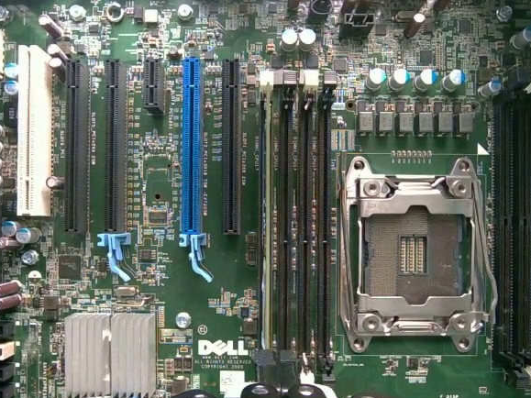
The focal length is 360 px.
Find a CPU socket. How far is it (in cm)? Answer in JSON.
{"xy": [412, 242], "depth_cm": 19.2}
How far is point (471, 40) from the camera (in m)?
0.20
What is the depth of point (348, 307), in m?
0.19
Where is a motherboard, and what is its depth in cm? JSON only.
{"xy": [218, 190], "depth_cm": 19.6}
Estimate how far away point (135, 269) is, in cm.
19.6
